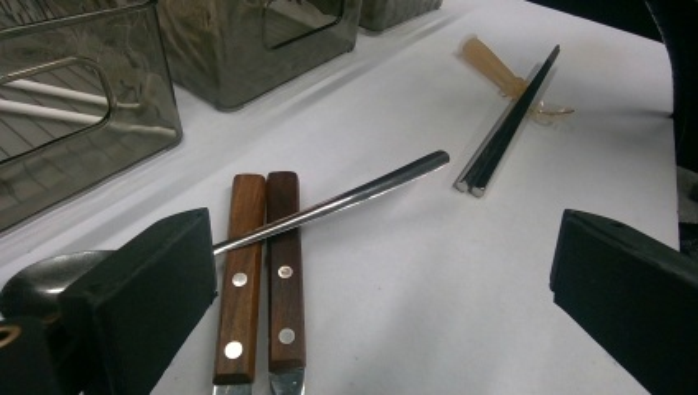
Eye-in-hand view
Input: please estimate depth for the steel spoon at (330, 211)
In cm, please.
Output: 16.5
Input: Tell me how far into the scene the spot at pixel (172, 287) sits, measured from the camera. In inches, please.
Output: 2.8
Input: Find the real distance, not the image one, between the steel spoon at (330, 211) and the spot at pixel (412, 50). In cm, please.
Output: 23.1
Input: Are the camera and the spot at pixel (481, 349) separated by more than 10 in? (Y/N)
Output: N
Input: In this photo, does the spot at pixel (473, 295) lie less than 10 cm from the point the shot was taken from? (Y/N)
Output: N
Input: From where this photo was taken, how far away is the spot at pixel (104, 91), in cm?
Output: 15.5
